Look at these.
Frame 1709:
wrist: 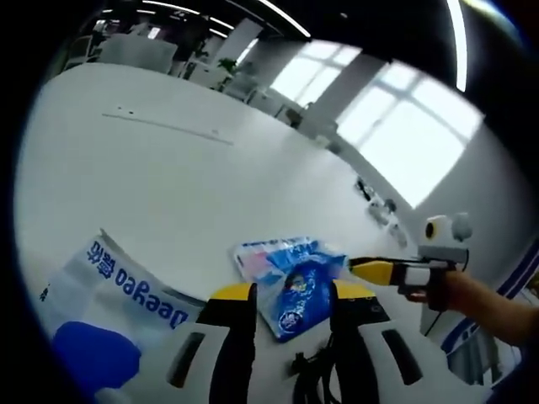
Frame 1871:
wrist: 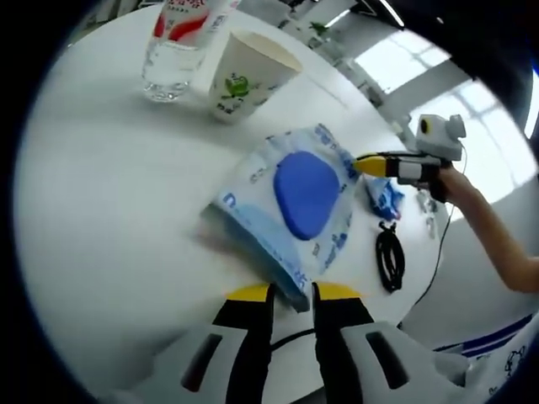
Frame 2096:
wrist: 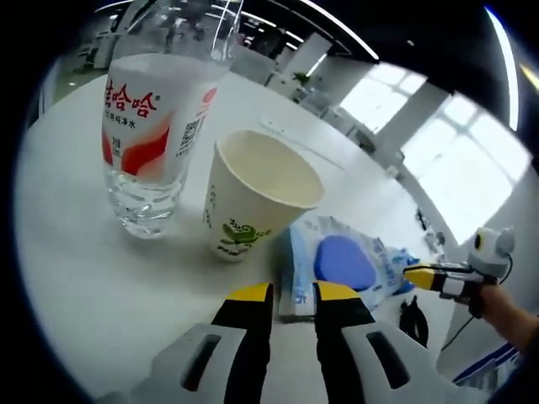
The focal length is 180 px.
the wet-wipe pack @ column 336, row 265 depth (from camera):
183 millimeters
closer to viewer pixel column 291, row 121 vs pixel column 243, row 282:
pixel column 243, row 282
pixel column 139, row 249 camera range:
91 millimeters
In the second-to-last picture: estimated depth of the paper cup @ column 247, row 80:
109 millimeters
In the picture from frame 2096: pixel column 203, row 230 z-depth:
134 millimeters
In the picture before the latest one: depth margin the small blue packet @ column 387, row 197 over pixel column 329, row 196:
117 millimeters
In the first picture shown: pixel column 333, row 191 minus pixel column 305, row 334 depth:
407 millimeters
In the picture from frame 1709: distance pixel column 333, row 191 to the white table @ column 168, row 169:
470 millimeters
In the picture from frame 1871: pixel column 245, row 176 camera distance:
129 millimeters
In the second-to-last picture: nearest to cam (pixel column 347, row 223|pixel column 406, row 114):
pixel column 347, row 223
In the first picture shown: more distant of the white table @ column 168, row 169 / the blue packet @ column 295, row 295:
the white table
